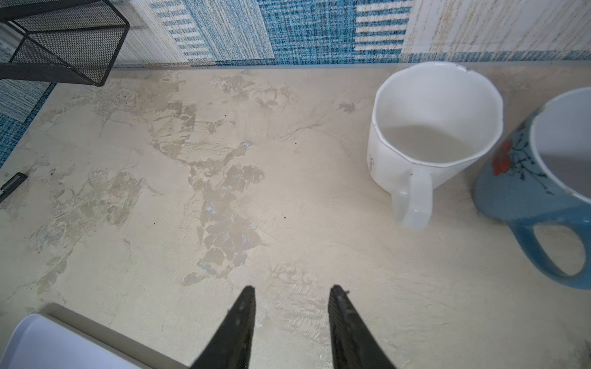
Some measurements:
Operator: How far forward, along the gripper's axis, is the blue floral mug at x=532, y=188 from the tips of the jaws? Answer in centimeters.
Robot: 6.1 centimeters
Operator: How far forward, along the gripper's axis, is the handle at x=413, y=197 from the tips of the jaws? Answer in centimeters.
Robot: 6.3 centimeters
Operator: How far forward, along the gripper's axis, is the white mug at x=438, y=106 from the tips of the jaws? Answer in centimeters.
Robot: 13.5 centimeters
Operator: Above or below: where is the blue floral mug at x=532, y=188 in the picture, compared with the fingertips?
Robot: above
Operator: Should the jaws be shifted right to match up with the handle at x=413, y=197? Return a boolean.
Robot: true
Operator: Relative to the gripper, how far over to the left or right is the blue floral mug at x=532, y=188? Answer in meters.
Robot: 0.165 meters right
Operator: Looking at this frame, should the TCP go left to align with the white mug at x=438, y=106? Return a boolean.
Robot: false
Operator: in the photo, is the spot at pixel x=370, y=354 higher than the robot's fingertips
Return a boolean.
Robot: false
